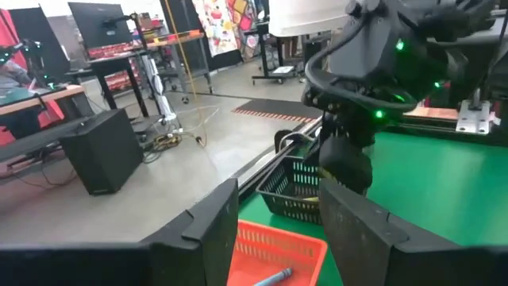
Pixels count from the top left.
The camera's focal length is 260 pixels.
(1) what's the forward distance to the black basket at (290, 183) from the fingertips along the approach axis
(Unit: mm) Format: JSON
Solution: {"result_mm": 328}
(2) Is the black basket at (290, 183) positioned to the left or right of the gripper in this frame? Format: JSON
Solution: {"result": "right"}
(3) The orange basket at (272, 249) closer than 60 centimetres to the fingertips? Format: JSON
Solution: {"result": true}
